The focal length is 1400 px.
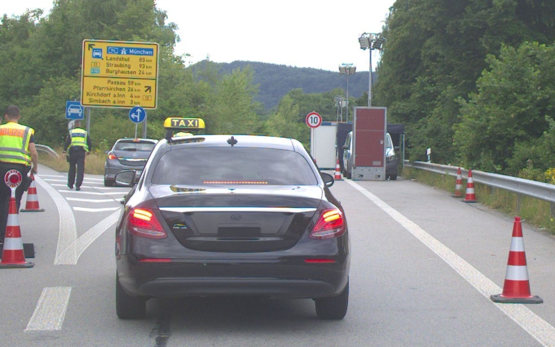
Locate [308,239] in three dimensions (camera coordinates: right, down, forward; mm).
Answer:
(221, 469, 10052)

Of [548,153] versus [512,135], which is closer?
[548,153]

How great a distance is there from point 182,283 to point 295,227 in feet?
2.97

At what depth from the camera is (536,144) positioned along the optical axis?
108ft

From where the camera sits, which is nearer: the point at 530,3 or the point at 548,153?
the point at 548,153

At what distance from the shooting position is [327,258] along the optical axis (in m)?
10.0

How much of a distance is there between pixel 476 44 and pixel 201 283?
43.7 metres

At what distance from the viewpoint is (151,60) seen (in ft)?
202

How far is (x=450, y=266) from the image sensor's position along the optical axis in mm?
16116

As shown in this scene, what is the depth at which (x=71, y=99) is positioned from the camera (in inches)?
2906

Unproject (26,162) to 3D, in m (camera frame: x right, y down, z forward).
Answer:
(-3.17, -0.14, 17.78)

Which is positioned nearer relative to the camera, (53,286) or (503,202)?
(53,286)

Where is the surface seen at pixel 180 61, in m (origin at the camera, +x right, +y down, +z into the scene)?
(-5.21, -5.94, 74.94)

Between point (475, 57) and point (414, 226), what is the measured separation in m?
30.6

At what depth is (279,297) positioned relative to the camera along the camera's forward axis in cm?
1009

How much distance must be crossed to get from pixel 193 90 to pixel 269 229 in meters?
61.3

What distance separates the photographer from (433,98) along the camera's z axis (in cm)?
6719

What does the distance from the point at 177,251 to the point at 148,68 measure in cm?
5177

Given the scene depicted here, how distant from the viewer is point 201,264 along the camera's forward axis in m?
10.1

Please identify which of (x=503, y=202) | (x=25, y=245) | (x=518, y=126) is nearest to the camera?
(x=25, y=245)

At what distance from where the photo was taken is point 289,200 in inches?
397

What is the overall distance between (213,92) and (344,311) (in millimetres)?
62252

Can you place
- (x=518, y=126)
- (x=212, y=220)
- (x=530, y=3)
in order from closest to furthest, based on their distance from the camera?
(x=212, y=220)
(x=518, y=126)
(x=530, y=3)
